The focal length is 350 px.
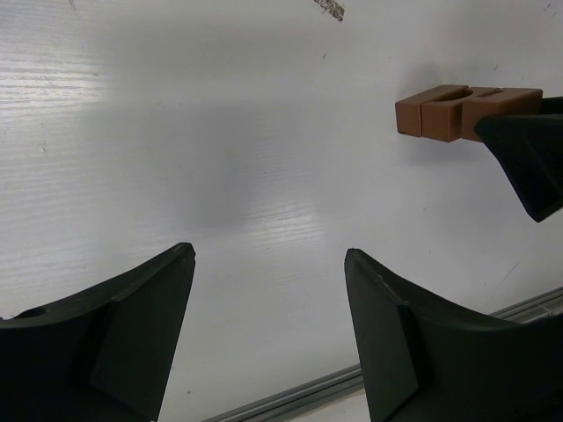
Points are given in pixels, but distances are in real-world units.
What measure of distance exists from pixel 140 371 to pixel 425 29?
0.339 meters

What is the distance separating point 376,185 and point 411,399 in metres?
0.285

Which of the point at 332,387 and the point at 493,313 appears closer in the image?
the point at 332,387

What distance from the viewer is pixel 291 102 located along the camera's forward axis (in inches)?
10.93

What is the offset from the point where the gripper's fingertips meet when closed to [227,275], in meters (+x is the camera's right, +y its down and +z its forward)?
(-0.042, 0.038, 0.159)

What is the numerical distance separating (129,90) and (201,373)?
26.0 centimetres

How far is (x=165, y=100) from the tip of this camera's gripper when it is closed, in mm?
152

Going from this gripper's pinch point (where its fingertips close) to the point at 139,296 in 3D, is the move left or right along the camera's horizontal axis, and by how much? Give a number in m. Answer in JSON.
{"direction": "left", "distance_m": 0.033}

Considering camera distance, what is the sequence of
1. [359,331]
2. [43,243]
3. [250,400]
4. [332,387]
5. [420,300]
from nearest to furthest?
[420,300], [359,331], [43,243], [250,400], [332,387]

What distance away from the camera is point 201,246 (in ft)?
0.947

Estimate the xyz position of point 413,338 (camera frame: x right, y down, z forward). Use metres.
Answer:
(0.027, 0.026, 0.072)

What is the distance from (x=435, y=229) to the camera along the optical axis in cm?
40.0

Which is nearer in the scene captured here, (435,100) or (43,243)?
(43,243)

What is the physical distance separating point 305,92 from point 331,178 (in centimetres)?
8.0

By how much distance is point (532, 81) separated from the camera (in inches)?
15.02

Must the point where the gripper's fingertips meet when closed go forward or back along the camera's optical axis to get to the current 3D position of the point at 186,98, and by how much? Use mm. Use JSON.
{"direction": "forward", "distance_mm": 96}

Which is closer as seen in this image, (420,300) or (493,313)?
(420,300)

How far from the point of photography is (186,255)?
13.9cm

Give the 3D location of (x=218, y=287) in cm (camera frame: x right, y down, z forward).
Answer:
(-5.6, 6.5, 30.9)

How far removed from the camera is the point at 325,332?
0.385m

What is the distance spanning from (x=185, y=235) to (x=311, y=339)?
0.632ft

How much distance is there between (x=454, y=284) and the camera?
1.487 ft

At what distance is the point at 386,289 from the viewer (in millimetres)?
94

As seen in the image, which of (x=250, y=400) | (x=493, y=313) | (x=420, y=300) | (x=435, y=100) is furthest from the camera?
(x=493, y=313)

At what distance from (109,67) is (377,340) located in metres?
0.226

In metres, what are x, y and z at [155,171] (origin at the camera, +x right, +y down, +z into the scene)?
(-0.093, -0.031, 0.254)

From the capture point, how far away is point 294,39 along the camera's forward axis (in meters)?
0.261
